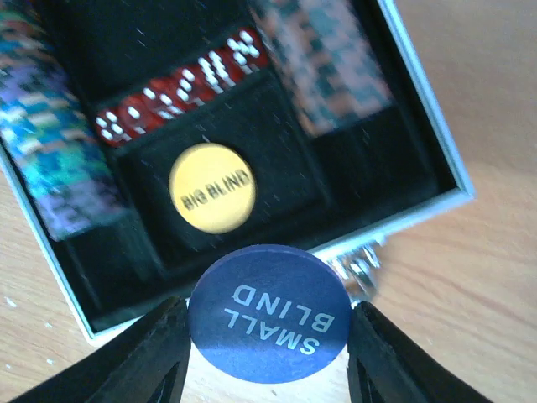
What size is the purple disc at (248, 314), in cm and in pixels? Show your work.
Physical span ≈ 4.4 cm
Edges: (189, 314), (350, 314)
Apparent span = 350 - 189 = 161 px
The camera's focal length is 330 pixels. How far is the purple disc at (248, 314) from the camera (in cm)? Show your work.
Depth = focal length × physical span / apparent span = 330 × 4.4 / 161 = 9.0 cm
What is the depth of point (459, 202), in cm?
13.1
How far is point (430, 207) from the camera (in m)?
0.13
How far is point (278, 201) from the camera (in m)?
0.17
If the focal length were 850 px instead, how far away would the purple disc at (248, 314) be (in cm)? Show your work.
Depth = focal length × physical span / apparent span = 850 × 4.4 / 161 = 23.2 cm
